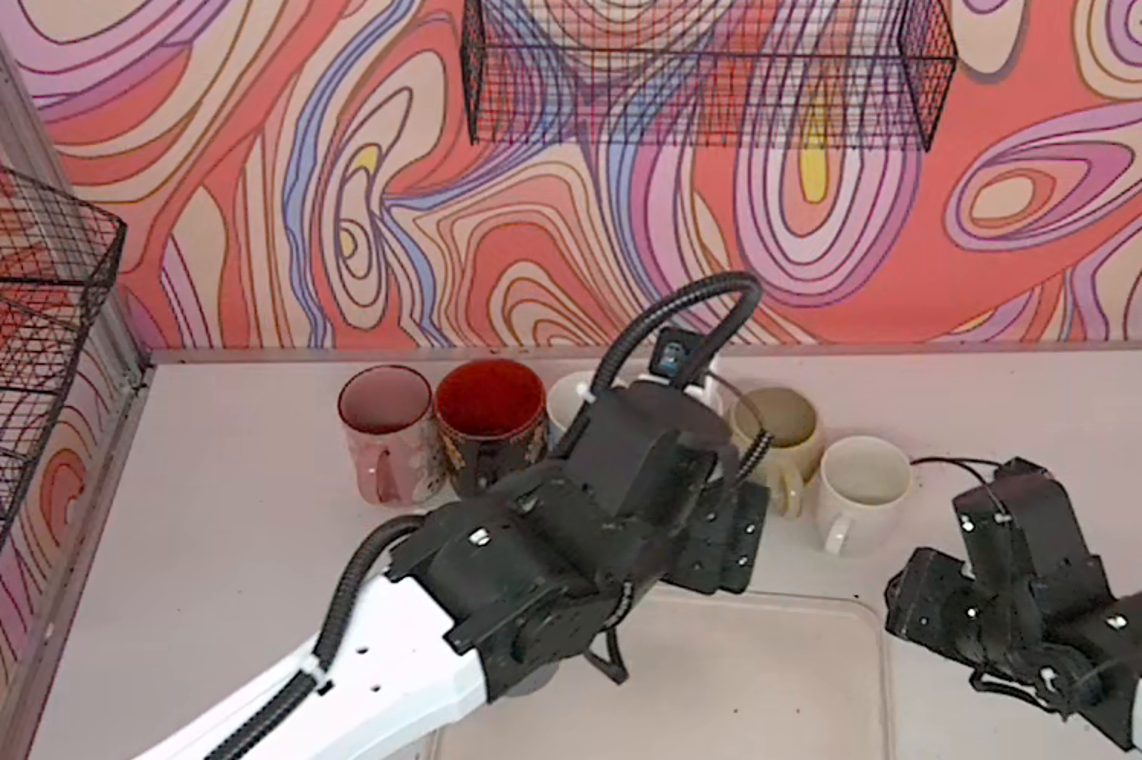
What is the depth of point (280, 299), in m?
1.21
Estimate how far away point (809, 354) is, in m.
1.25
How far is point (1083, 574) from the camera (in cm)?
65.5
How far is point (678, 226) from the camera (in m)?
1.16
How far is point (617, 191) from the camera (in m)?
1.12
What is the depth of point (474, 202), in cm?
112.5
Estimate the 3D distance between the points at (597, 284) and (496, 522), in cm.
71.8
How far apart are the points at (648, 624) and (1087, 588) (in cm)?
44.0
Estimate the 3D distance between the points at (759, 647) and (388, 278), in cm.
55.2
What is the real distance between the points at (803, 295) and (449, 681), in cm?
83.9
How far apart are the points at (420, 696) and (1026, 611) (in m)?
0.36
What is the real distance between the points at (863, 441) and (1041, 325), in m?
0.37
